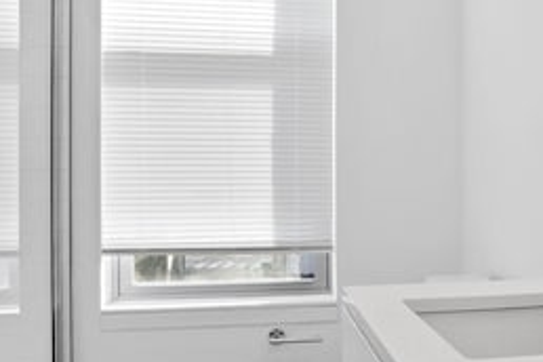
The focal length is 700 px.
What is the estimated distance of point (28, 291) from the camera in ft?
6.84

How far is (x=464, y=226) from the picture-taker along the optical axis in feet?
8.08

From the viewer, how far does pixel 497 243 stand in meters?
2.10

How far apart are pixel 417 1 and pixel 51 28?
1227 millimetres

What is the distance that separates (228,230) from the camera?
2488 mm

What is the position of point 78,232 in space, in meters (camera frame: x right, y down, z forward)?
(-0.61, 0.17, 2.46)

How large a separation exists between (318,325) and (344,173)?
55 centimetres

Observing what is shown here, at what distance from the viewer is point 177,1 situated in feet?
8.23

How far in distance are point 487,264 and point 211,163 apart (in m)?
1.00

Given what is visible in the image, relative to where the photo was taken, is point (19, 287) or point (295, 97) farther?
point (295, 97)

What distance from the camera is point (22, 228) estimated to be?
2044mm

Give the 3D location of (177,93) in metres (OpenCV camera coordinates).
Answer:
(-0.30, -0.30, 2.50)

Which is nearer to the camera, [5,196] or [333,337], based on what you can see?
[5,196]

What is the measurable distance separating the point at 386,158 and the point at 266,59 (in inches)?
21.6

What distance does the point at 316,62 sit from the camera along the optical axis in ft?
8.29

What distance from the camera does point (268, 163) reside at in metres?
2.50

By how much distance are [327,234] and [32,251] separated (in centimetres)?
94

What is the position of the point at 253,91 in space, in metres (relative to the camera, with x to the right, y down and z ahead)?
(-0.05, -0.31, 2.50)

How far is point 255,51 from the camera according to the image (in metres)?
2.51

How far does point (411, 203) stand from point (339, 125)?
38cm

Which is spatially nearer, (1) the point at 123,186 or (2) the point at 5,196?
(2) the point at 5,196
